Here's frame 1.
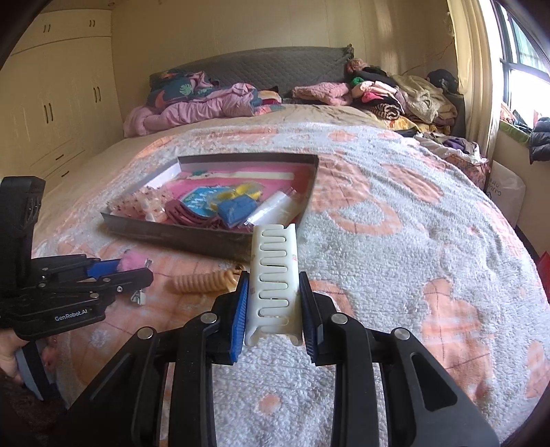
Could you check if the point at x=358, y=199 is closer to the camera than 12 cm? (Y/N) N
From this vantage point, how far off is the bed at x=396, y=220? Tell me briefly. Depth: 24.0 cm.
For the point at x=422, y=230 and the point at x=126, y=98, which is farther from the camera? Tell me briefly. Farther: the point at x=126, y=98
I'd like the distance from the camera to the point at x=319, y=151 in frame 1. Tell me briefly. Close to 47.1 cm.
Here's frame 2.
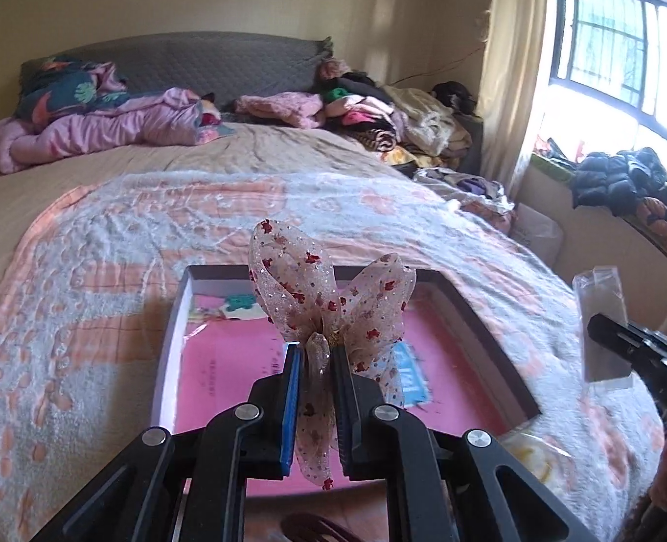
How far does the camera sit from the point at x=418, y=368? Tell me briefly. It's roughly 26.9 cm from the lens.
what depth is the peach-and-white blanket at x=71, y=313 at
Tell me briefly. The camera is 22.9 cm from the peach-and-white blanket at x=71, y=313.
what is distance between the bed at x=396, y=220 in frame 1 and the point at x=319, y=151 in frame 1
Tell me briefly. 28.9 cm or so.
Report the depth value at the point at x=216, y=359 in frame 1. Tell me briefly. I'd estimate 6.2 cm.
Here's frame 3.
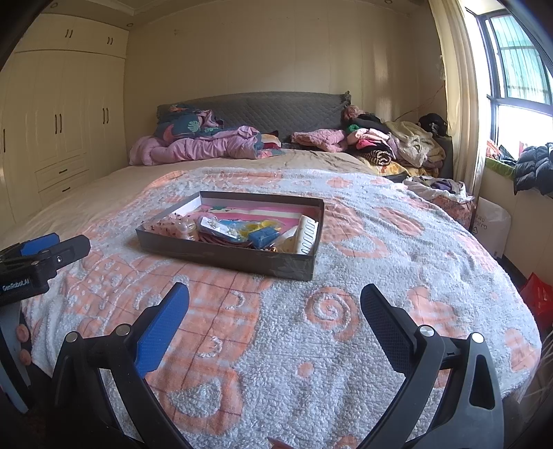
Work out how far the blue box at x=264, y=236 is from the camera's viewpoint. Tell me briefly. 31.4 cm.
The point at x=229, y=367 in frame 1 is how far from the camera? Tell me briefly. Somewhere near 12.4 cm.
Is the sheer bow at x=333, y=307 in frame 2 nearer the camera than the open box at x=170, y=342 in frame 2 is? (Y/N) Y
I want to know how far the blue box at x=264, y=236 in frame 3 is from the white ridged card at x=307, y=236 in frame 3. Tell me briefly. Around 6.7 cm.
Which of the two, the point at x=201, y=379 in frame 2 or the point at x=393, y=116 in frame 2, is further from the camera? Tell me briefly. It's the point at x=393, y=116 in frame 2.
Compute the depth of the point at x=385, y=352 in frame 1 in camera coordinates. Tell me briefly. Estimated at 5.9 cm.
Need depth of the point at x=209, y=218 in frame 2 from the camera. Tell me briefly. Depth: 45.2 cm.
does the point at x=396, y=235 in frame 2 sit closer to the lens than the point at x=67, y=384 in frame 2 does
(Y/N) N
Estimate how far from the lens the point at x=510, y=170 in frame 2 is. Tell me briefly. Depth: 148.0 cm.
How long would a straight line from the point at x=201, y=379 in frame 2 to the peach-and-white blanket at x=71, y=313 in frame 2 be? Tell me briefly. It's about 17.9 cm.
